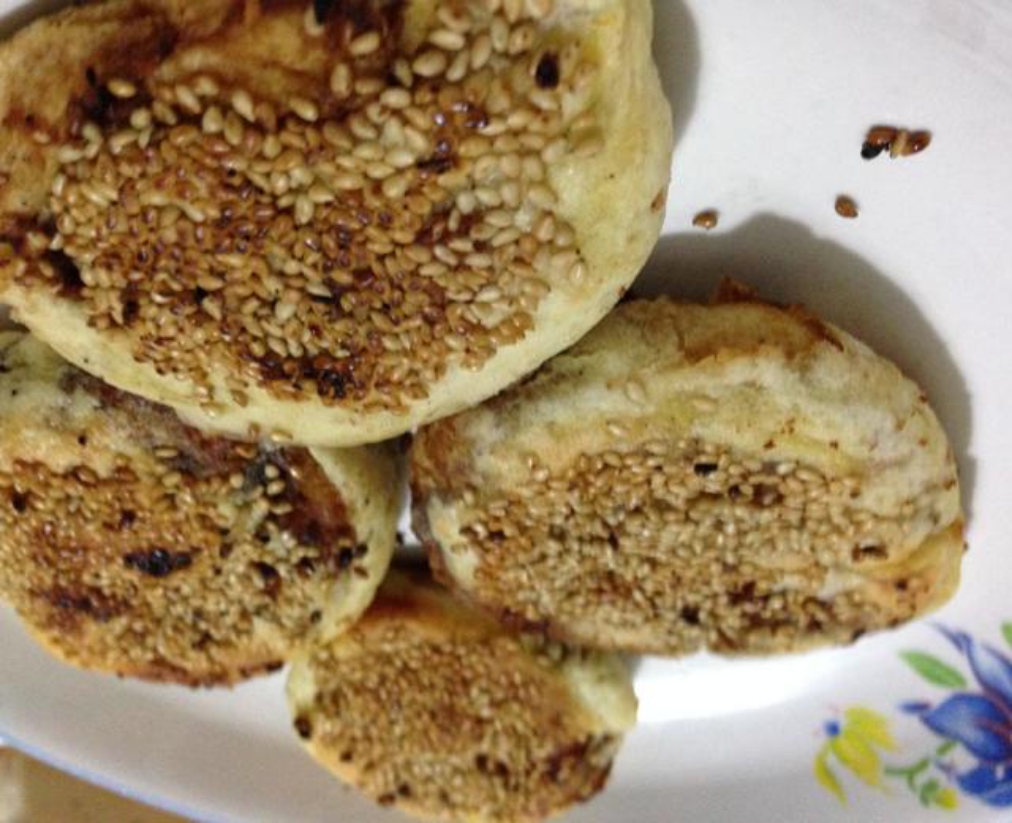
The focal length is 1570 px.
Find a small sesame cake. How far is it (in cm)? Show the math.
Location: (696, 485)
Edge pixels: (416, 494), (957, 480)
Apparent size = sqrt((957 - 416)^2 + (494 - 480)^2) = 541 px
Physical size ≈ 7.0 cm
Depth = focal length * physical size / apparent size = 1570 * 7.0 / 541 = 20.3 cm
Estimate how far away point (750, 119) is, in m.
0.186
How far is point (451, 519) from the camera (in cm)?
20.7
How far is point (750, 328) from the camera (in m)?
0.191
